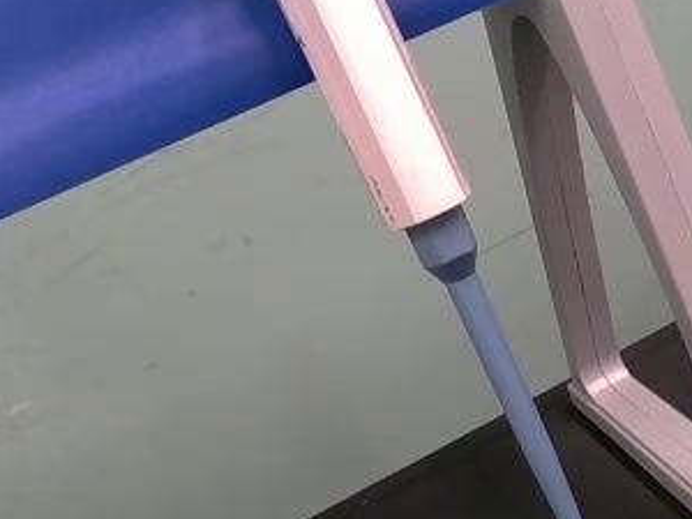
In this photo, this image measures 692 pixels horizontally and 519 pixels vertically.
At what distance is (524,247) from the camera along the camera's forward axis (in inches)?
27.48

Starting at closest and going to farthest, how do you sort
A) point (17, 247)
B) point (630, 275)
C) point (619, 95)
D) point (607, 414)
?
point (619, 95) → point (607, 414) → point (17, 247) → point (630, 275)

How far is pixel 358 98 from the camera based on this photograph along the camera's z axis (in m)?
0.224

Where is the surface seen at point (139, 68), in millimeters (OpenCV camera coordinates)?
(-56, -53, 259)

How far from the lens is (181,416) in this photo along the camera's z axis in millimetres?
682

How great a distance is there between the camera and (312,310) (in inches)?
26.89

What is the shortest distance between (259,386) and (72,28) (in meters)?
0.460

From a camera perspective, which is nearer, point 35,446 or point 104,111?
point 104,111

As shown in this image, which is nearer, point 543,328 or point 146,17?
point 146,17

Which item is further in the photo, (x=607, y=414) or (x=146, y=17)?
(x=607, y=414)

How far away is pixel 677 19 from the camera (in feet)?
2.270

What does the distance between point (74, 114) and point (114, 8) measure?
31 millimetres

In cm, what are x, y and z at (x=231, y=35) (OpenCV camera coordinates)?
(-3.2, -6.2, 26.2)

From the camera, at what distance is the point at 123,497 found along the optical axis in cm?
68.8

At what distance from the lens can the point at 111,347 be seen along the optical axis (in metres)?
0.660

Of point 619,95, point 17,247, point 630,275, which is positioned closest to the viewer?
point 619,95

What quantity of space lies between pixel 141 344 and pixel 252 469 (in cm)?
13.0

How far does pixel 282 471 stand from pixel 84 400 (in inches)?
6.17

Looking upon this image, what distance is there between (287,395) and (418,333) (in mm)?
110

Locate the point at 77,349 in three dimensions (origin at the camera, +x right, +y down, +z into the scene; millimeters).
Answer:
(-188, 64, 654)

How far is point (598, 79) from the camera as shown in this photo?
0.254m

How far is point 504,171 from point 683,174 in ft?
1.447

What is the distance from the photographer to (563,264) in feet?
1.143
